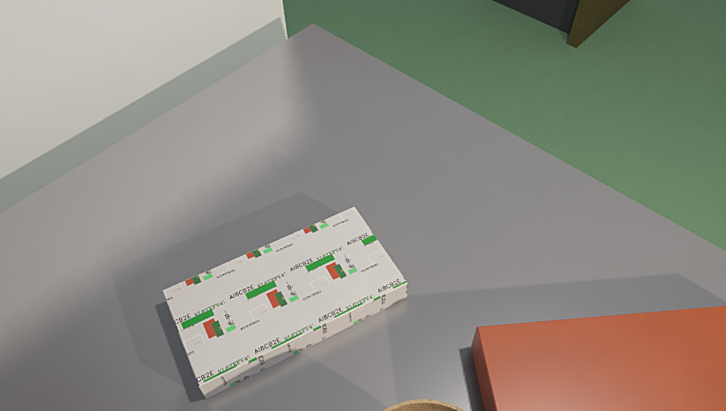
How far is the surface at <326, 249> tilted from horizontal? 0 deg
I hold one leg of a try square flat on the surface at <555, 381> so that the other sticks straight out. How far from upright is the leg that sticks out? 0 deg
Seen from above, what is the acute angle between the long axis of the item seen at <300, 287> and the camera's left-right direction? 29 deg
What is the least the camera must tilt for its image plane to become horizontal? 39 deg
